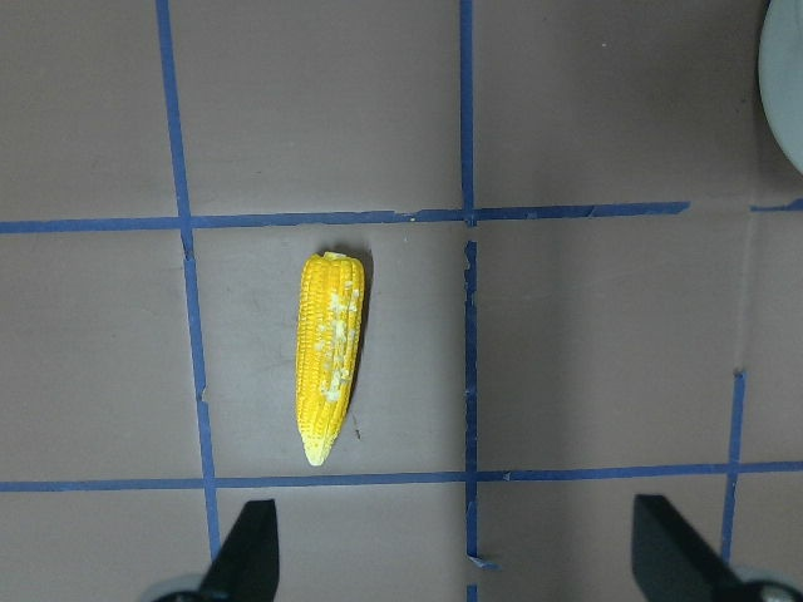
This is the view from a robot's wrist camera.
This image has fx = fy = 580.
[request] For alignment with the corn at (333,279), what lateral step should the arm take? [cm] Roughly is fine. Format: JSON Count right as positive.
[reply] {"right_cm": -7}
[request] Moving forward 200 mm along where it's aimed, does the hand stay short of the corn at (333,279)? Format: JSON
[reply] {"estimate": true}
